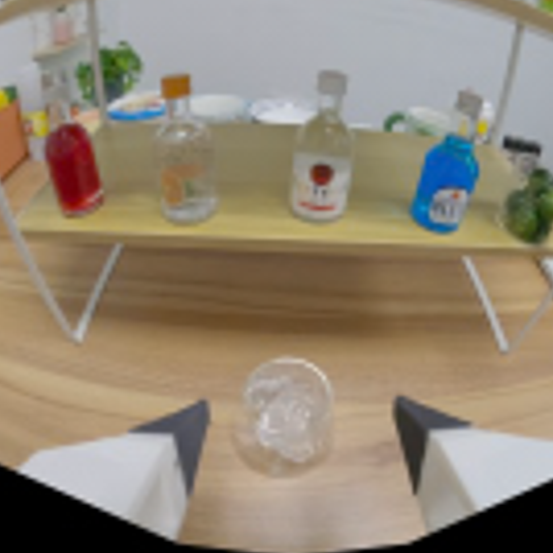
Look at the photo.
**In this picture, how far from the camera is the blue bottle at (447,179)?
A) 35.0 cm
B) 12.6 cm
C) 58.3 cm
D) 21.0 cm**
D

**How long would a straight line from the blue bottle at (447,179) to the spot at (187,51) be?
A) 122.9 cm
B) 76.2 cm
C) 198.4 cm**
C

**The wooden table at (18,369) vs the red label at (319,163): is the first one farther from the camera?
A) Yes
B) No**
A

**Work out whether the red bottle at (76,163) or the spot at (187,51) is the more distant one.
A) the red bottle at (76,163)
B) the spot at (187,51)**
B

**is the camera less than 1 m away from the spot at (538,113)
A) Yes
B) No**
B

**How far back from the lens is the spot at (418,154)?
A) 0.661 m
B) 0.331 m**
B

